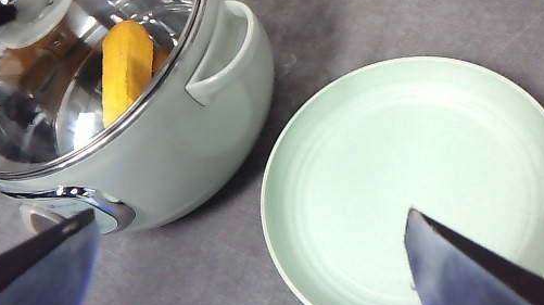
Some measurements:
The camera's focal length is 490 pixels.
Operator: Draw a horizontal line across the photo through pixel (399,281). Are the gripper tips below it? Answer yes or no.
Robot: No.
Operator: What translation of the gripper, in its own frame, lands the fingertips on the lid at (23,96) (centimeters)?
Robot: 20.8 centimeters left, 6.4 centimeters down, 31.3 centimeters forward.
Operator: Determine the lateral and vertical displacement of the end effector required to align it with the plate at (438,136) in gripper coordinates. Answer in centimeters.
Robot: 13.4 centimeters right, 6.2 centimeters down.
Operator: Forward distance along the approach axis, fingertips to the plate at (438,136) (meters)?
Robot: About 0.212 meters.
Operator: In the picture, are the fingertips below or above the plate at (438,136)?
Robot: Below.
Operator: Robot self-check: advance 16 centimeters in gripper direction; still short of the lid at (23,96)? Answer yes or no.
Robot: Yes.
